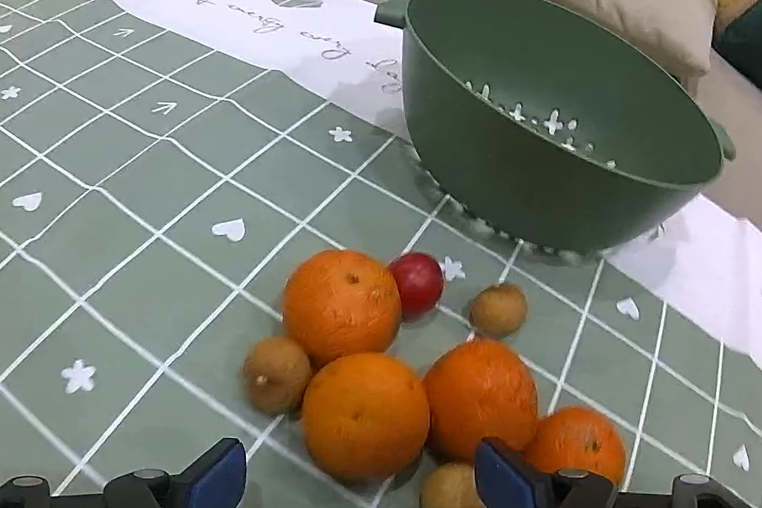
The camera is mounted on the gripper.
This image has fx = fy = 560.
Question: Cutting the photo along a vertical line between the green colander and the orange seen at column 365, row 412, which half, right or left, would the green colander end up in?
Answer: right

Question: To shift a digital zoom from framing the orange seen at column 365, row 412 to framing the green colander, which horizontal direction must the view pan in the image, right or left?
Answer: right

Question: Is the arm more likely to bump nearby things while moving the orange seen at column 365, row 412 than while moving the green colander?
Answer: no

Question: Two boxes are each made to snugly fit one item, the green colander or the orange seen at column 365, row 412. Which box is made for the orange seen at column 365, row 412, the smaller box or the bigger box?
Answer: the smaller box

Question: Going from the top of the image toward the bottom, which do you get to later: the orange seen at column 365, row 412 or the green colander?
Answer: the orange

